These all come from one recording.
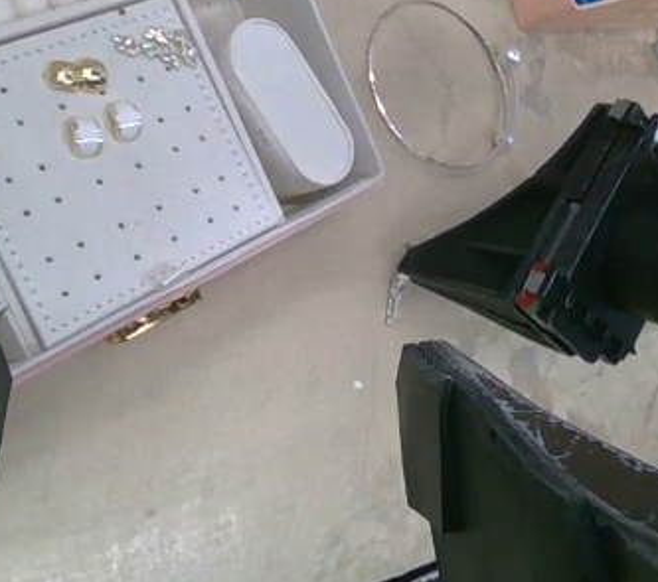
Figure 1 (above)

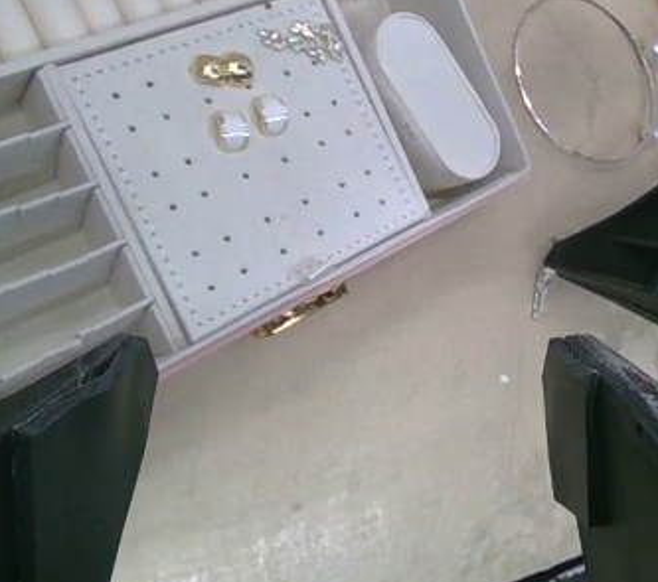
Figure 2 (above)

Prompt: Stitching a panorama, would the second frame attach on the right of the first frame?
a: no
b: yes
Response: a: no

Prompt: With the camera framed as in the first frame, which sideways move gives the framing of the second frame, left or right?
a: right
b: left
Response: b: left

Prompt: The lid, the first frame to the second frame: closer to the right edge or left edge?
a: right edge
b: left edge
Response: a: right edge

